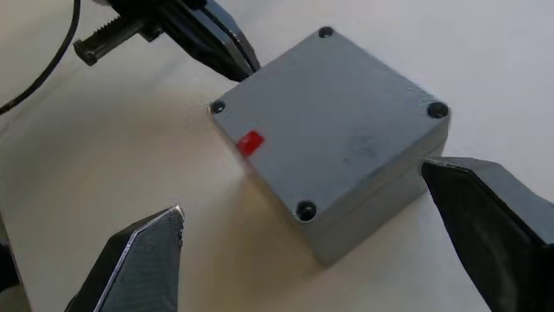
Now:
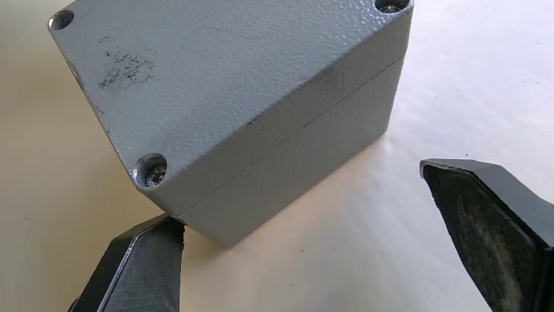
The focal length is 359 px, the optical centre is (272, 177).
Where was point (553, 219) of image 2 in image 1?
on the gripper
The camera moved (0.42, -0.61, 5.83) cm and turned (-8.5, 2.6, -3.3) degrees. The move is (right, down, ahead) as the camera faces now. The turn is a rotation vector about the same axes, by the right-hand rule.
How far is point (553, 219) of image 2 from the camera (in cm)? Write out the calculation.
Match in image 1: it moves with the camera, so can't triangulate
Estimated depth ≈ 6.3 cm
